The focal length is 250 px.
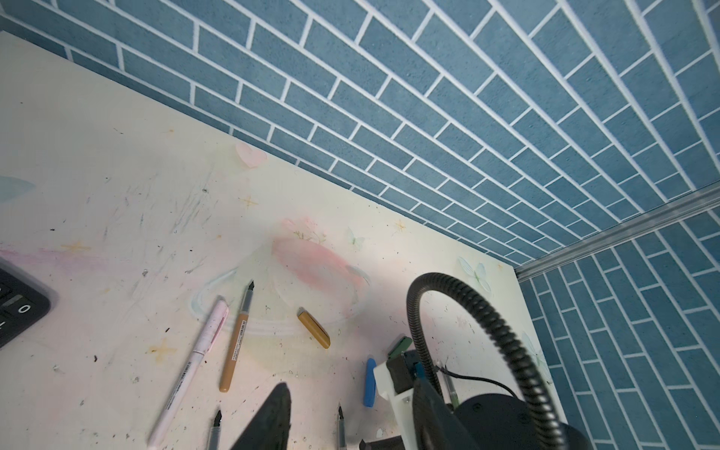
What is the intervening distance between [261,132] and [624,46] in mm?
531

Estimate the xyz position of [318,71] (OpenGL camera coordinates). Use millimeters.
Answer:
(-46, 236, -363)

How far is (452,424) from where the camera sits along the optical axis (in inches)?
2.78

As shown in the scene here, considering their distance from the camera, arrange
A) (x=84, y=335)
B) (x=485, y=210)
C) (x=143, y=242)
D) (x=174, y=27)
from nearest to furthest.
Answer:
(x=84, y=335) → (x=143, y=242) → (x=174, y=27) → (x=485, y=210)

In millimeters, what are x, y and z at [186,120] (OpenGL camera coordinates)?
(-262, 189, -404)

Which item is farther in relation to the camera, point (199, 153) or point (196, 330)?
point (199, 153)

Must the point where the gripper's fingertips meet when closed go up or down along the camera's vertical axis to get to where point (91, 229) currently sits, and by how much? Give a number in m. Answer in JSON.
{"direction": "up", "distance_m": 0.069}

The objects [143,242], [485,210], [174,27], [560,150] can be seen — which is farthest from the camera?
[485,210]

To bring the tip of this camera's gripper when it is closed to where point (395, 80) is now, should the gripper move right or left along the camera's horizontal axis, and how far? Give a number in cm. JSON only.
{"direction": "right", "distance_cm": 6.7}

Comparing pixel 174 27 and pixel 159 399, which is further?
pixel 174 27

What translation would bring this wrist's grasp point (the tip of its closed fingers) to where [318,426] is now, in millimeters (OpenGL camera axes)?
(-38, -156, -217)

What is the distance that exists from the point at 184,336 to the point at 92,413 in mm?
86

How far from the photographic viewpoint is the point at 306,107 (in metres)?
0.407

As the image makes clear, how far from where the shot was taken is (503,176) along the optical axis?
51.3cm

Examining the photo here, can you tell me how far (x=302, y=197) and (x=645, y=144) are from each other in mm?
617

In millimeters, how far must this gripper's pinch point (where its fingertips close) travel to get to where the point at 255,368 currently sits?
253

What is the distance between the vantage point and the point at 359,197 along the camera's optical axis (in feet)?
1.776

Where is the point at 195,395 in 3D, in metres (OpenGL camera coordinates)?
(-0.162, -0.145, -0.264)

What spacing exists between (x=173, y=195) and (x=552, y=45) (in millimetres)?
538

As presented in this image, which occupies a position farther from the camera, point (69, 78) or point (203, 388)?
point (69, 78)

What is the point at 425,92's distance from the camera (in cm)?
38.5

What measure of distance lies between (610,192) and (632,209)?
0.109 m

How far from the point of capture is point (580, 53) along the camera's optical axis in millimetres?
339

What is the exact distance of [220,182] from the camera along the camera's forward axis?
38.7cm

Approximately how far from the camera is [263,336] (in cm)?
32.3

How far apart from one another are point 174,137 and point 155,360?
0.296 m

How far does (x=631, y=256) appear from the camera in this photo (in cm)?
61.7
